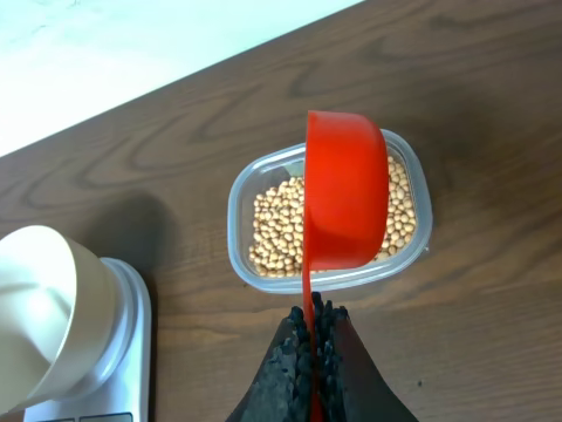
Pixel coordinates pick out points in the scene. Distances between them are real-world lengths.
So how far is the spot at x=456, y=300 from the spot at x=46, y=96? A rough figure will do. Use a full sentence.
The estimated distance from the spot at x=46, y=96 to the spot at x=456, y=300 is 57 cm.
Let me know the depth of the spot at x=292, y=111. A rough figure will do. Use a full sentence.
The camera is separated from the spot at x=292, y=111 by 43 cm.
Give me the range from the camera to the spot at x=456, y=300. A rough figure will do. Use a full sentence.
The z-distance from the camera to the spot at x=456, y=300 is 29 cm.
